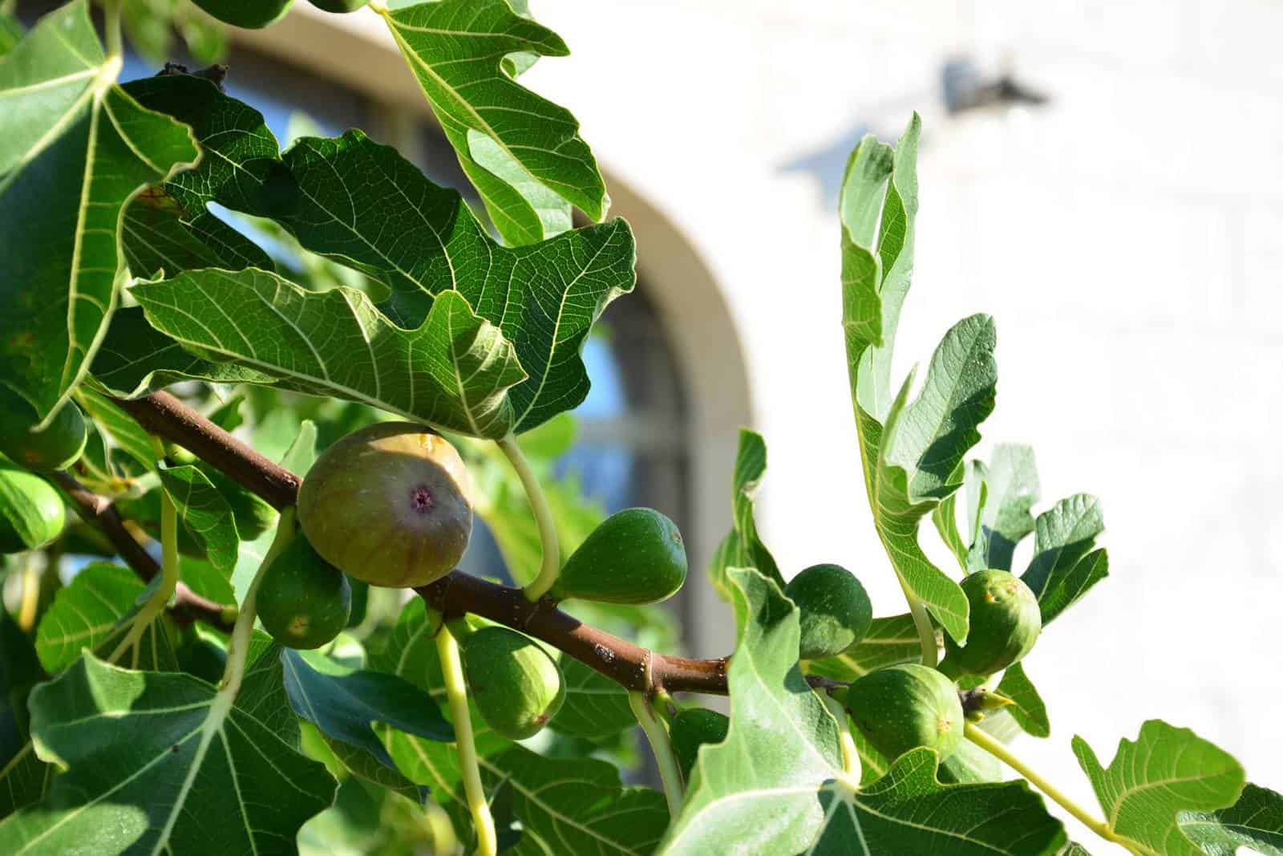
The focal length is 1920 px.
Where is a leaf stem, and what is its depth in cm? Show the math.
Pixel: (252, 609)
Opposite edges: (224, 693), (290, 506)
Apparent span = sqrt((290 - 224)^2 + (693 - 506)^2) = 198 px
Real span: about 4.8 cm
Depth = focal length * real span / apparent span = 1920 * 4.8 / 198 = 46.5 cm
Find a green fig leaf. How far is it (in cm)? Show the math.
Pixel: (346, 346)
Opposite edges: (131, 291), (520, 380)
Apparent span = sqrt((520 - 131)^2 + (380 - 291)^2) = 399 px
Real span: about 9.3 cm
Depth = focal length * real span / apparent span = 1920 * 9.3 / 399 = 44.8 cm
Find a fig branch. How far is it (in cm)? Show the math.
Pixel: (455, 583)
Opposite edges: (121, 403), (726, 691)
Apparent span = sqrt((726 - 121)^2 + (691 - 403)^2) = 670 px
Real span: about 16.8 cm
Depth = focal length * real span / apparent span = 1920 * 16.8 / 670 = 48.1 cm
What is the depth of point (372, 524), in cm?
44.0
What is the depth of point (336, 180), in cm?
47.3
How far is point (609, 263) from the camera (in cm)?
48.2
